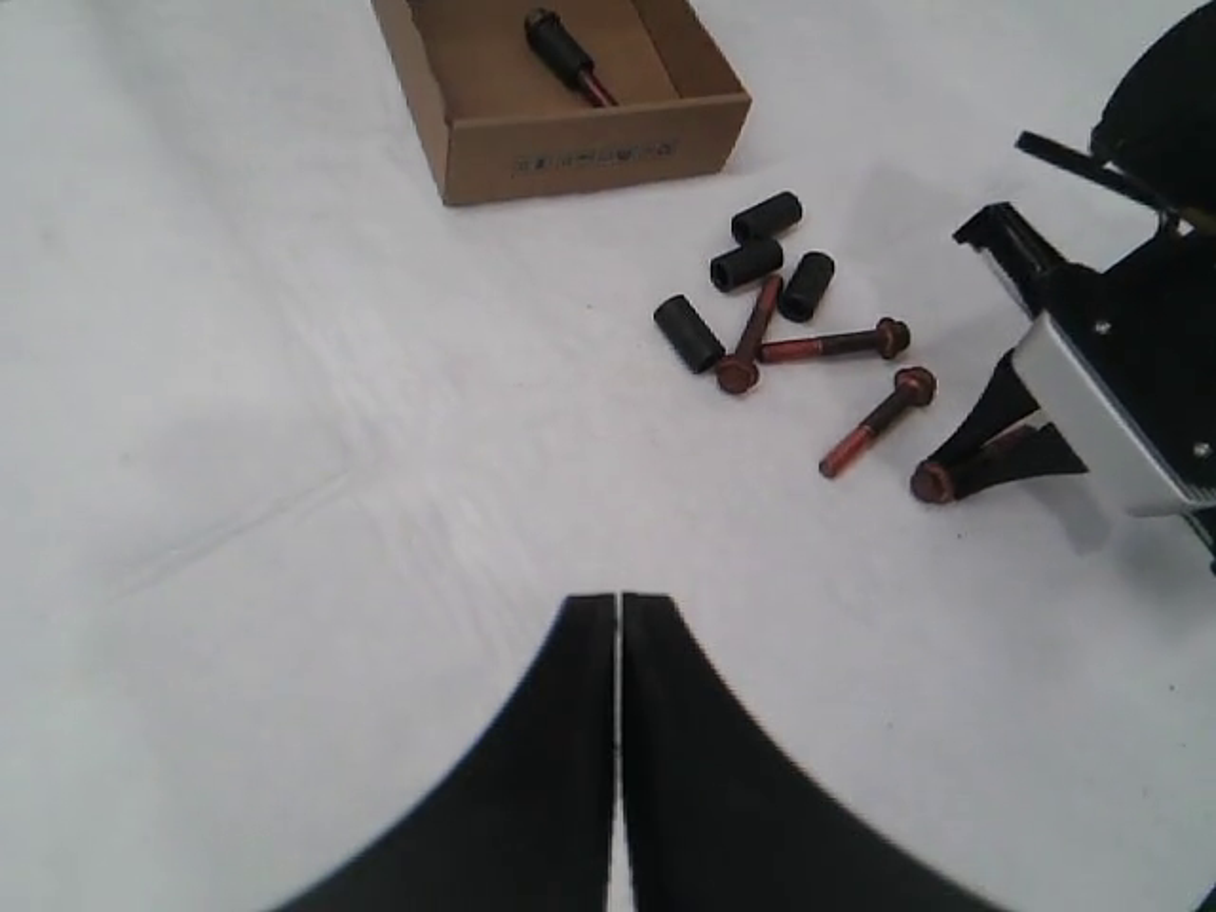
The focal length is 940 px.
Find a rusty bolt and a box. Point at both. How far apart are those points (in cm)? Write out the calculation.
Rusty bolt: pixel (888, 341), depth ≈ 43.2 cm
Box: pixel (508, 133), depth ≈ 40.4 cm
Offset across the image ≈ 19.2 cm
Depth offset = 43.2 - 40.4 = 2.8 cm
Distance = √(offset across the image² + depth offset²) = √(19.2² + 2.8²) = 19.4 cm
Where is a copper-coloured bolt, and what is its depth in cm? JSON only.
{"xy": [914, 380], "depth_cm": 42.7}
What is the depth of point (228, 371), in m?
0.376
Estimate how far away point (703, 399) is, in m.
0.415
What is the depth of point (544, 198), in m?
0.451
